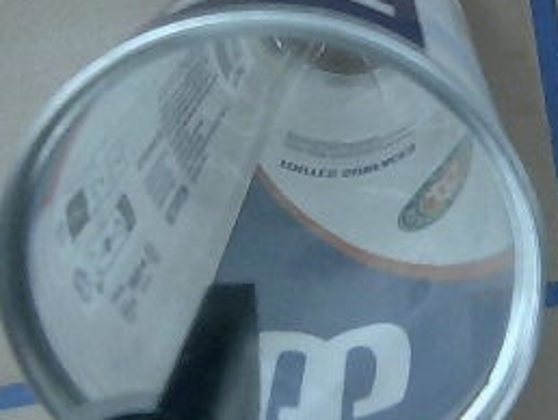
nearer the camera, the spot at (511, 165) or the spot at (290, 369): The spot at (511, 165).
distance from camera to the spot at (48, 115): 6.2 in.
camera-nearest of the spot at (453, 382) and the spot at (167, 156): The spot at (453, 382).
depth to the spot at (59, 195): 6.9 in.
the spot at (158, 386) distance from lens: 7.3 in.
